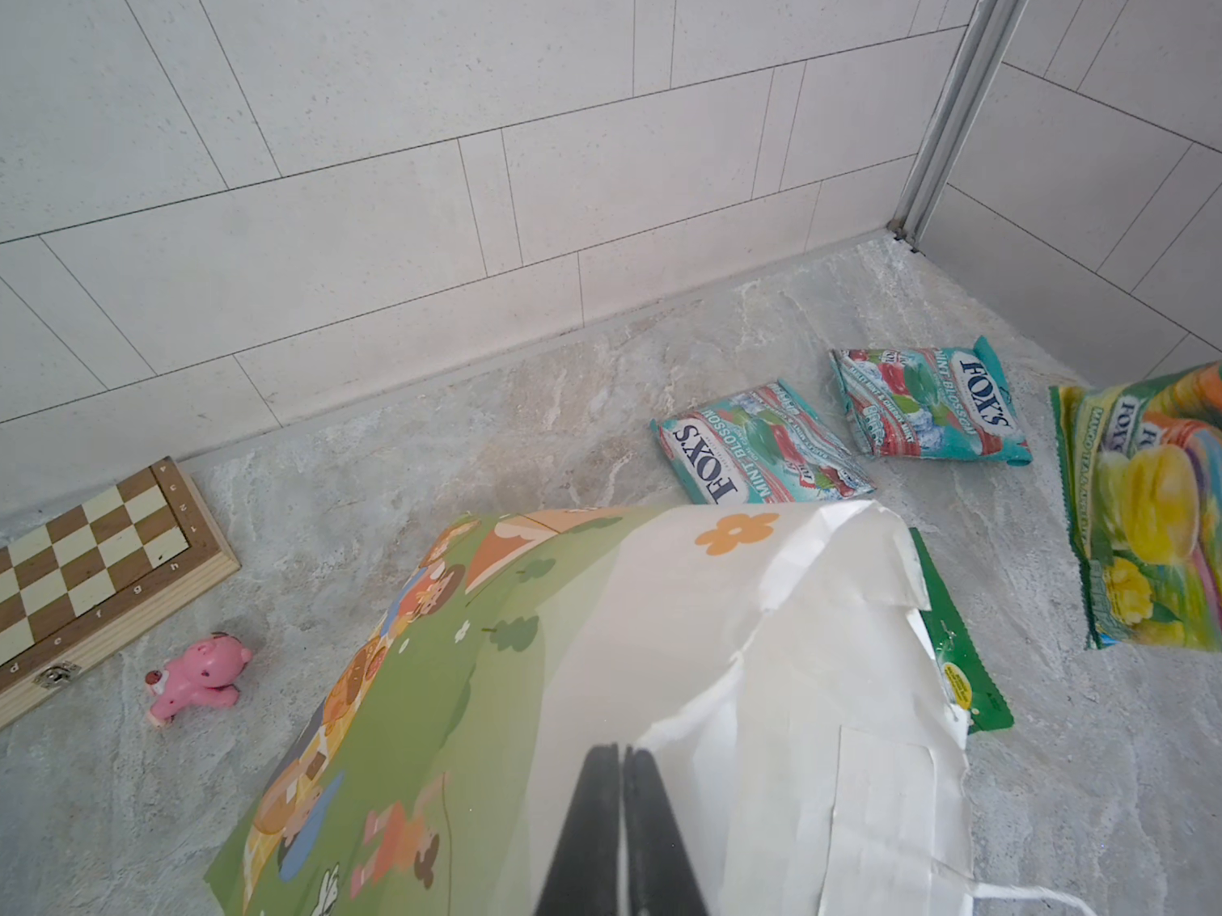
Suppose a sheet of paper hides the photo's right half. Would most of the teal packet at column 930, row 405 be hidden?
yes

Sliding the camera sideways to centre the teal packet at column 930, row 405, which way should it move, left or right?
right

